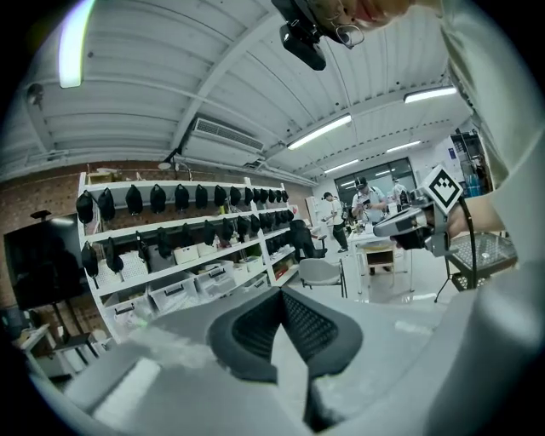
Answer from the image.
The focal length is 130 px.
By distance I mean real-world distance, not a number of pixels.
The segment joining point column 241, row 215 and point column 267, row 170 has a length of 1.61 meters.
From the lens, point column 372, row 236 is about 1.23 meters away.
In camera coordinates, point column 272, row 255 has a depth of 1.94 meters.
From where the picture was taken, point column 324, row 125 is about 1.61 meters away.
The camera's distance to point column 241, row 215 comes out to 1.64 meters.
